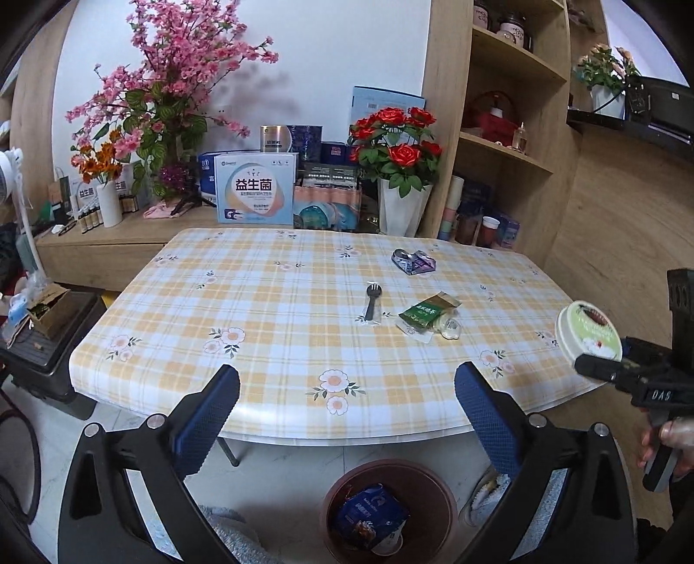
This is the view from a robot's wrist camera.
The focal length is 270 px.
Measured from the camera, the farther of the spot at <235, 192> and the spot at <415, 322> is the spot at <235, 192>.
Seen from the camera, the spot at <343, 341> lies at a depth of 41 cm.
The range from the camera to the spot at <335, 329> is 43 cm.
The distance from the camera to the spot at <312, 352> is 38 cm.
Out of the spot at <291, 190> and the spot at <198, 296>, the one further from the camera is the spot at <291, 190>.
